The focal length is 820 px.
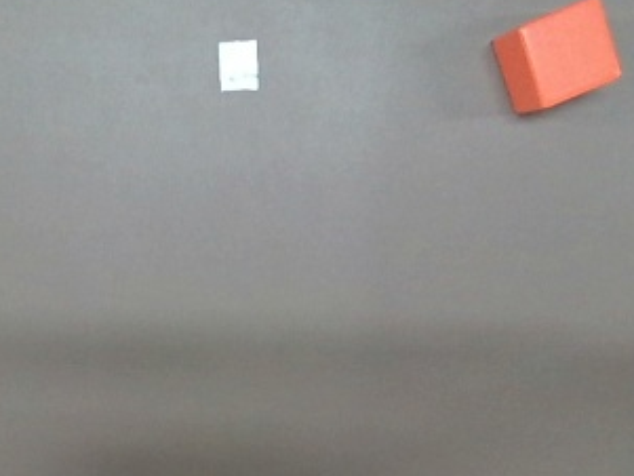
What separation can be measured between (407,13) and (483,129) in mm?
88

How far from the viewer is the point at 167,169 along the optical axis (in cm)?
53.7

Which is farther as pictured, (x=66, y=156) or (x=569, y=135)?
(x=569, y=135)

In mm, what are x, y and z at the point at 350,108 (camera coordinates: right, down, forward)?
(20, -82, 549)

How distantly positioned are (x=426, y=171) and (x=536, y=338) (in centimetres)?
13.8

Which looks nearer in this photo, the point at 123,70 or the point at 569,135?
the point at 123,70

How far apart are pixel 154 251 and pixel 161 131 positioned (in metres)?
0.078

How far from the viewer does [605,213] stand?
574 mm

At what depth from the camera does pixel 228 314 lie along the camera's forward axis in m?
0.550

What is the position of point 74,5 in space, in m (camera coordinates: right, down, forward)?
(-0.153, -0.145, 0.522)

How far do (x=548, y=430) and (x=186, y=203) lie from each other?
29.9 cm

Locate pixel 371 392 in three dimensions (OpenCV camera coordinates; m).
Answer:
(0.037, 0.108, 0.566)

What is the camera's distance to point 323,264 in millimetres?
555

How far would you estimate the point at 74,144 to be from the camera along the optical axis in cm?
52.8

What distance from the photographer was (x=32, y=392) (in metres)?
0.538

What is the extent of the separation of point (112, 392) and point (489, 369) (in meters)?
0.261

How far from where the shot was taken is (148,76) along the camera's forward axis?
531mm

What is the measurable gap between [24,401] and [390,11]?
35.3 centimetres

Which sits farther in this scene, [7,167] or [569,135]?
[569,135]

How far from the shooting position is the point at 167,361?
54.7 centimetres

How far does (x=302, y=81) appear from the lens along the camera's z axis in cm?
54.3
